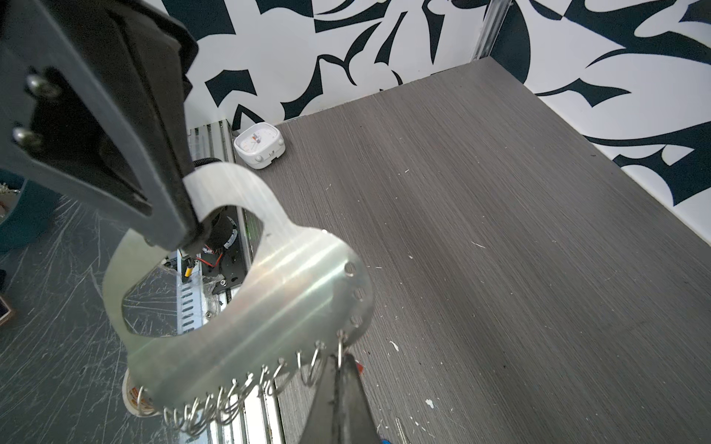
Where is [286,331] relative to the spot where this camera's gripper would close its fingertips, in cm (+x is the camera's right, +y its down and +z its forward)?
(-1.9, -1.2, 0.0)

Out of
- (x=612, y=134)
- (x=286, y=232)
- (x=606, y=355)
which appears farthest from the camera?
(x=612, y=134)

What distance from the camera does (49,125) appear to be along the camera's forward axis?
0.297 ft

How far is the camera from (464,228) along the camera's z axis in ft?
1.445

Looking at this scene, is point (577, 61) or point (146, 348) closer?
point (146, 348)

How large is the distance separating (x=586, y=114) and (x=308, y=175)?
1.991ft

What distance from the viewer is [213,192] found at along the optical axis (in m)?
0.089

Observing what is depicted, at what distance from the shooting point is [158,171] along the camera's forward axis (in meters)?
0.089

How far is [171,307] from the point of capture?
40.6 centimetres

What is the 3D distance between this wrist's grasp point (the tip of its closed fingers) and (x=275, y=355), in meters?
0.024

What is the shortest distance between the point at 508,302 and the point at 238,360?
0.410 meters

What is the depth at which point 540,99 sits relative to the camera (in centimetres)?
58.3

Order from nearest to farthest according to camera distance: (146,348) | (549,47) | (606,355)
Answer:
1. (146,348)
2. (606,355)
3. (549,47)

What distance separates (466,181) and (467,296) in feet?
0.713

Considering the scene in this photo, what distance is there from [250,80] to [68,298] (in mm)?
523

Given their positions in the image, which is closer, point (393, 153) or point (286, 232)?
point (286, 232)

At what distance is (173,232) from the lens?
3.71 inches

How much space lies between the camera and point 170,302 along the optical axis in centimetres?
41.0

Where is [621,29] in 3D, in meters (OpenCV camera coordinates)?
(0.509, -0.329, 0.451)

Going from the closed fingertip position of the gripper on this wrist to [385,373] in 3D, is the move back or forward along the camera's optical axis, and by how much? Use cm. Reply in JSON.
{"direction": "forward", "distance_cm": 25.2}

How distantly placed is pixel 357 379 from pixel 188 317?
16.22 inches

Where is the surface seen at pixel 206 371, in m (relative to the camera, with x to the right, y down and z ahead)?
(-0.058, 0.060, 0.110)

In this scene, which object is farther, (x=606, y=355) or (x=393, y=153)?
(x=393, y=153)

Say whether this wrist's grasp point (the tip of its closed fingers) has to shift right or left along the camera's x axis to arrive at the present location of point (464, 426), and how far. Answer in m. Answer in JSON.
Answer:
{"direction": "right", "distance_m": 0.161}

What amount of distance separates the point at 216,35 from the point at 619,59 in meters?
0.763

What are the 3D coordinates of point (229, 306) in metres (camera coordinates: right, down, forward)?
(-0.045, 0.031, 0.102)

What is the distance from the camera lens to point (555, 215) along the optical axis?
44.0cm
